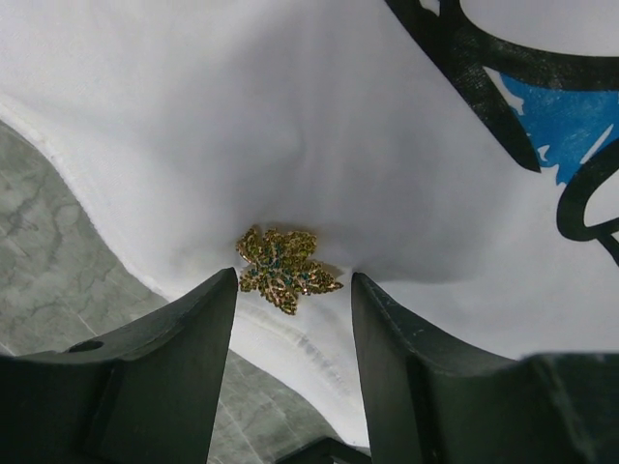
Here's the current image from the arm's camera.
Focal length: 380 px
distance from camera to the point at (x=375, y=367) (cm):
9.4
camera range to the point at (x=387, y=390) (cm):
8.1
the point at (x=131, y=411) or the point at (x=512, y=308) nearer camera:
point at (x=131, y=411)
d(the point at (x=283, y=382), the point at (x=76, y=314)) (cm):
11.6
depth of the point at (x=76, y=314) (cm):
19.9
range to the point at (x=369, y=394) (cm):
10.3
